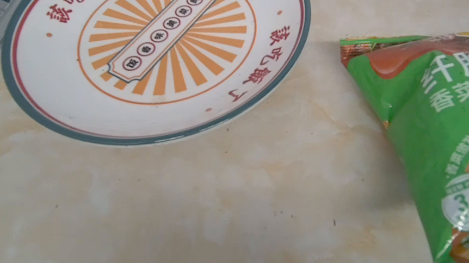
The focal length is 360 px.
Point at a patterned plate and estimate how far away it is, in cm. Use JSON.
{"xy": [158, 33], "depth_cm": 25.1}
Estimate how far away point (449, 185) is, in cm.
14.5
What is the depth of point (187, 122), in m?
0.202
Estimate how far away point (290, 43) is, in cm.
22.4
